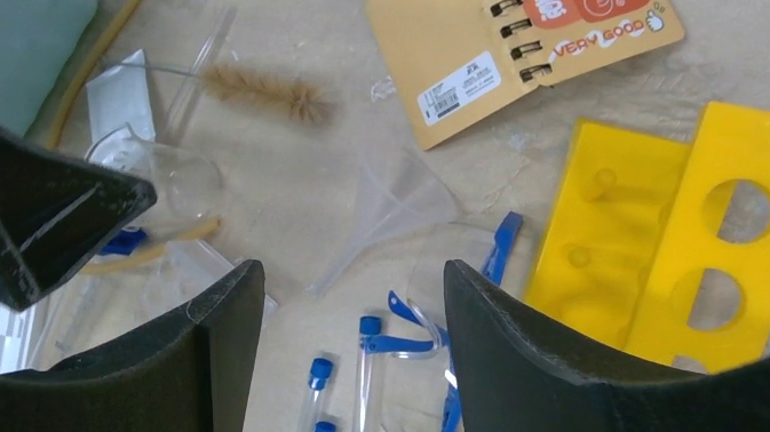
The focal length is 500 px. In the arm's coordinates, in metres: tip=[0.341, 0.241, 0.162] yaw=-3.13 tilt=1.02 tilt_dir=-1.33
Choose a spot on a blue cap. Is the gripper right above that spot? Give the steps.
Blue cap: pixel (319, 372)
Spot straight below the gripper: (445, 266)
Gap right in the image ≈ -0.076 m
Gap up in the image ≈ -0.064 m
Image right, in the arm's axes = (cos(yaw), sin(yaw)) = (cos(-3.13), sin(-3.13)) = (-1.000, -0.012)
Image up, in the arm's axes = (-sin(yaw), cos(yaw)) = (0.012, -1.000)
Move = gap right × image right + gap up × image up = -0.076 × (-1.000, -0.012) + (-0.064) × (0.012, -1.000) = (0.075, 0.065) m
Target = tip + move = (0.341, 0.241) + (0.075, 0.065) = (0.416, 0.306) m
Length of the move = √(0.075² + 0.065²) = 0.099 m
Lined up (within 0.02 m)? 0.099 ≥ 0.02, so no
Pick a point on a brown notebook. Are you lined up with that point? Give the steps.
Brown notebook: pixel (501, 14)
Spot straight below the gripper: (445, 266)
Gap right in the image ≈ 0.038 m
Gap up in the image ≈ 0.129 m
Image right, in the arm's axes = (cos(yaw), sin(yaw)) = (cos(-3.13), sin(-3.13)) = (-1.000, -0.012)
Image up, in the arm's axes = (-sin(yaw), cos(yaw)) = (0.012, -1.000)
Move = gap right × image right + gap up × image up = 0.038 × (-1.000, -0.012) + 0.129 × (0.012, -1.000) = (-0.036, -0.129) m
Target = tip + move = (0.341, 0.241) + (-0.036, -0.129) = (0.305, 0.112) m
Length of the move = √((-0.036)² + (-0.129)²) = 0.134 m
Lined up (within 0.02 m)? 0.134 ≥ 0.02, so no
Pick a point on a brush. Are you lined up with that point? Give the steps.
Brush: pixel (253, 88)
Spot straight below the gripper: (445, 266)
Gap right in the image ≈ -0.125 m
Gap up in the image ≈ 0.119 m
Image right, in the arm's axes = (cos(yaw), sin(yaw)) = (cos(-3.13), sin(-3.13)) = (-1.000, -0.012)
Image up, in the arm's axes = (-sin(yaw), cos(yaw)) = (0.012, -1.000)
Move = gap right × image right + gap up × image up = -0.125 × (-1.000, -0.012) + 0.119 × (0.012, -1.000) = (0.126, -0.117) m
Target = tip + move = (0.341, 0.241) + (0.126, -0.117) = (0.467, 0.124) m
Length of the move = √(0.126² + (-0.117)²) = 0.172 m
Lined up (within 0.02 m)? 0.172 ≥ 0.02, so no
